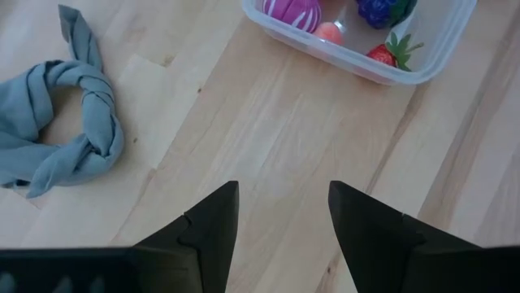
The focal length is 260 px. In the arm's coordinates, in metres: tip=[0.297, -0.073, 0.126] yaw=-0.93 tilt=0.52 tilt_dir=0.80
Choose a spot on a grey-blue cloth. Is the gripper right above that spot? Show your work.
Grey-blue cloth: pixel (41, 166)
Going straight down, the gripper lands at: (287, 194)
Offset right in the image ≈ -0.211 m
Offset up in the image ≈ 0.024 m
Image right, in the arm's axes = (cos(yaw), sin(yaw)) = (cos(-0.93), sin(-0.93)) = (0.598, -0.802)
Image up, in the arm's axes = (-sin(yaw), cos(yaw)) = (0.802, 0.598)
Move = offset right × image right + offset up × image up = -0.211 × (0.598, -0.802) + 0.024 × (0.802, 0.598) = (-0.107, 0.184) m
Target = tip + move = (0.297, -0.073) + (-0.107, 0.184) = (0.190, 0.111) m
Distance to move = √((-0.107)² + 0.184²) = 0.213 m
Lined up (within 0.02 m)? 0.213 ≥ 0.02, so no
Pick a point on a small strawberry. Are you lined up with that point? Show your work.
Small strawberry: pixel (391, 53)
Going straight down, the gripper lands at: (287, 194)
Offset right in the image ≈ 0.091 m
Offset up in the image ≈ 0.117 m
Image right, in the arm's axes = (cos(yaw), sin(yaw)) = (cos(-0.93), sin(-0.93)) = (0.598, -0.802)
Image up, in the arm's axes = (-sin(yaw), cos(yaw)) = (0.802, 0.598)
Move = offset right × image right + offset up × image up = 0.091 × (0.598, -0.802) + 0.117 × (0.802, 0.598) = (0.148, -0.003) m
Target = tip + move = (0.297, -0.073) + (0.148, -0.003) = (0.445, -0.076) m
Distance to move = √(0.148² + (-0.003)²) = 0.148 m
Lined up (within 0.02 m)? 0.148 ≥ 0.02, so no
